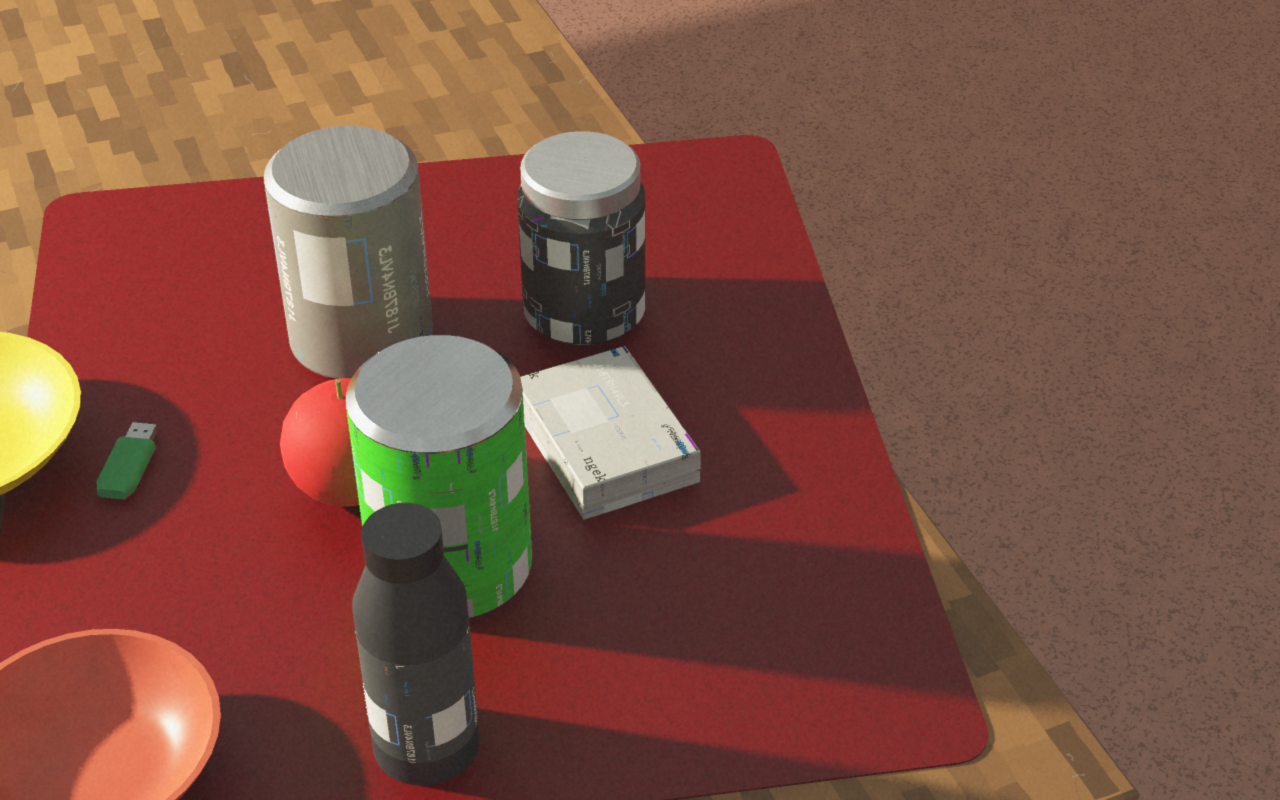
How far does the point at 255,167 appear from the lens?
1123 millimetres

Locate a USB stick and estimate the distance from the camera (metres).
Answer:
(127, 462), 0.922 metres

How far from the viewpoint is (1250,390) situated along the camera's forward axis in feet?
7.058

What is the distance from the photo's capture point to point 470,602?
33.24 inches

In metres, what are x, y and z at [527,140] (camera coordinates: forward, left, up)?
(1.144, 0.067, 0.154)

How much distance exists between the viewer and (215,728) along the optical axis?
2.540ft

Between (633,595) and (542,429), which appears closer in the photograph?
(633,595)

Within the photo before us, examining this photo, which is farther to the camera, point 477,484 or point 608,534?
point 608,534

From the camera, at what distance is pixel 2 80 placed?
1.194 metres

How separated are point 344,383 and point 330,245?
0.071 metres

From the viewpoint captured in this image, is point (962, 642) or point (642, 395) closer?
point (962, 642)

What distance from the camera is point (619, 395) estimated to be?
0.937 metres

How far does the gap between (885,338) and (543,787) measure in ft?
4.879

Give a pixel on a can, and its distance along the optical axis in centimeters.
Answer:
(449,454), 78.4 centimeters

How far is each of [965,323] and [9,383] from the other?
4.783 ft

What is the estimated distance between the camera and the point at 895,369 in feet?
7.150

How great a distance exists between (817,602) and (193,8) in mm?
644

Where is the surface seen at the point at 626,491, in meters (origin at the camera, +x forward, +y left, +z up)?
(0.902, 0.006, -0.043)

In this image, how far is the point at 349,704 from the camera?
0.820 m
